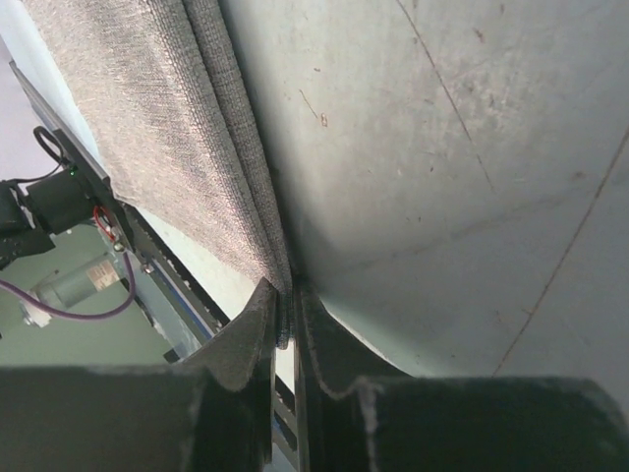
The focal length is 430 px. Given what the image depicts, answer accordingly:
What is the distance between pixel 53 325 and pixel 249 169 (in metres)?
1.041

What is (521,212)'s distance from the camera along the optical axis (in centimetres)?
6.8

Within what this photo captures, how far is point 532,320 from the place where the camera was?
3.07 inches

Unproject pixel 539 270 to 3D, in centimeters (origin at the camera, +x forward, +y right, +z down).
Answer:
(7.1, 3.7, 0.6)

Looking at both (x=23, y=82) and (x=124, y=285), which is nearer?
(x=23, y=82)

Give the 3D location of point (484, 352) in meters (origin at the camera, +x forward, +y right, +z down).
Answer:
(0.093, 0.036, 0.025)

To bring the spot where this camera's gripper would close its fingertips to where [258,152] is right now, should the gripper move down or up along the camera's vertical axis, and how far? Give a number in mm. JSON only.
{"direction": "up", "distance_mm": 40}

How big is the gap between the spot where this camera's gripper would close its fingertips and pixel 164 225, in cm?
18.0

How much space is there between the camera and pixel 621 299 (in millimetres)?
63

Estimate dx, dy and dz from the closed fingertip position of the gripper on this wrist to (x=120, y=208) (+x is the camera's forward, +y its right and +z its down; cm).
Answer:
(27.3, -18.9, -4.5)

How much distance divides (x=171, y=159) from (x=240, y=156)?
0.053 meters

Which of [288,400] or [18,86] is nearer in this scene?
[288,400]

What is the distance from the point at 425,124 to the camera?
0.074 metres

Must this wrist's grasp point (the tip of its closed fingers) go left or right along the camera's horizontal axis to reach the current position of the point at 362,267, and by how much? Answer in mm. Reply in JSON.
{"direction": "right", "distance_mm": 23}

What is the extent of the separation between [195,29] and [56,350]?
1.127 meters

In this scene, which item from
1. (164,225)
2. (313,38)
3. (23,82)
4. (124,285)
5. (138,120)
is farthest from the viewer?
(124,285)

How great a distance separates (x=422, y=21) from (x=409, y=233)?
4.2 cm

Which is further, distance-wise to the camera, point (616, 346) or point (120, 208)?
point (120, 208)

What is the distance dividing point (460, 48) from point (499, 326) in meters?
0.053

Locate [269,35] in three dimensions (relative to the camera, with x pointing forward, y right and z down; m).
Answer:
(0.094, -0.010, -0.045)

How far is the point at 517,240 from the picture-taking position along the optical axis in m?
0.072

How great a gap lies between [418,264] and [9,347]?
110.1 cm

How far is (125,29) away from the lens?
0.425ft

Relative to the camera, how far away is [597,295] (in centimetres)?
6.6

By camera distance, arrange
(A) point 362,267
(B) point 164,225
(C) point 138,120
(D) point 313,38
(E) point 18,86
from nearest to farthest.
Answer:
(D) point 313,38, (A) point 362,267, (C) point 138,120, (B) point 164,225, (E) point 18,86

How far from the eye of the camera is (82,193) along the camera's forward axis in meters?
0.459

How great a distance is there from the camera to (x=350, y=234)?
110 mm
